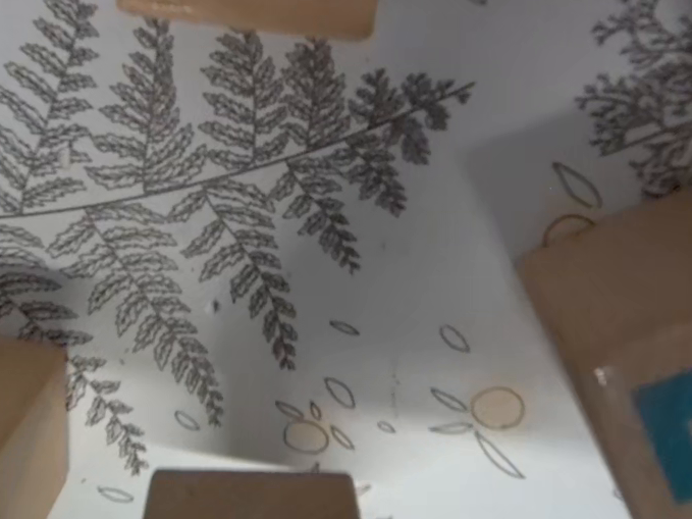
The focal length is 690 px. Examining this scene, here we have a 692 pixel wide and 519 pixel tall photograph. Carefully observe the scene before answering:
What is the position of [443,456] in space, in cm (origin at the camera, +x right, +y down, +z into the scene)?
(1.6, 3.2, 13.1)

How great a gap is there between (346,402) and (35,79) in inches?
2.95

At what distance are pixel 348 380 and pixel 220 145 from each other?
1.77 inches

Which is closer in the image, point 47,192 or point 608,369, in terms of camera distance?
point 608,369

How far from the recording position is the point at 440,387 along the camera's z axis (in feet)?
0.413

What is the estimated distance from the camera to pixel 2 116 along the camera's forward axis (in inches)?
4.20

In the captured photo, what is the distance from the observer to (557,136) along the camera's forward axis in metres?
0.109

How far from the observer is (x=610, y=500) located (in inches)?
5.29

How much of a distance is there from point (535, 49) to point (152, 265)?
0.229ft

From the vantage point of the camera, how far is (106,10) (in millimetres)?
101

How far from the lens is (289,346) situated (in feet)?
0.403

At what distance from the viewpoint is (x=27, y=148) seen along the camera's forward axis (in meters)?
0.109

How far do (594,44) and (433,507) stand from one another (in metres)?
0.080

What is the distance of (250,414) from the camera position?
0.128 m

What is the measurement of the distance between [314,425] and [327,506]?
34mm

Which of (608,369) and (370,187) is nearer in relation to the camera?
(608,369)

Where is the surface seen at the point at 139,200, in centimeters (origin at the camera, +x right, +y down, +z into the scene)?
(-3.5, -0.9, 11.3)

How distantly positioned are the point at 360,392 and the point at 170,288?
3.8cm

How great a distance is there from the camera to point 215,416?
128 millimetres

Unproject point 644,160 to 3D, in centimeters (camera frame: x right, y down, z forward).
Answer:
(4.4, -1.5, 11.1)
